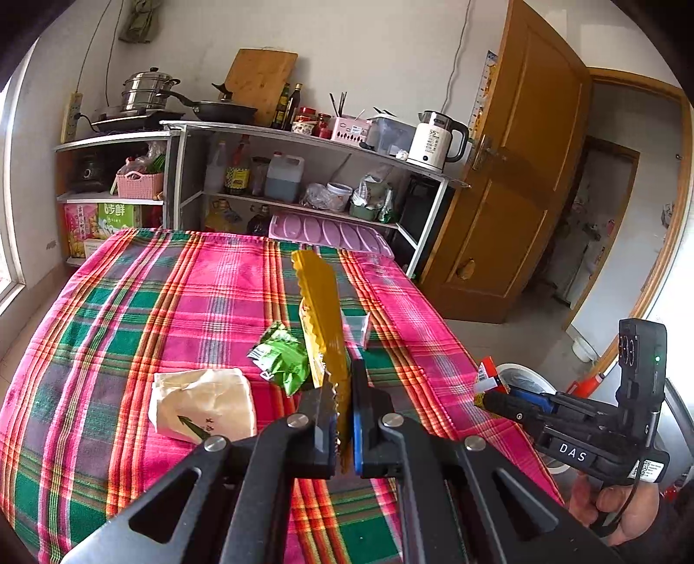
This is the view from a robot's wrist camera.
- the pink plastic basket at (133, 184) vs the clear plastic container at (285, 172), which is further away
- the clear plastic container
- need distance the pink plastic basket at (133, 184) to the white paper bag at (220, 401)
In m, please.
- about 0.994 m
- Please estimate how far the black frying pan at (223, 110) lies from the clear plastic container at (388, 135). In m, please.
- about 0.685 m
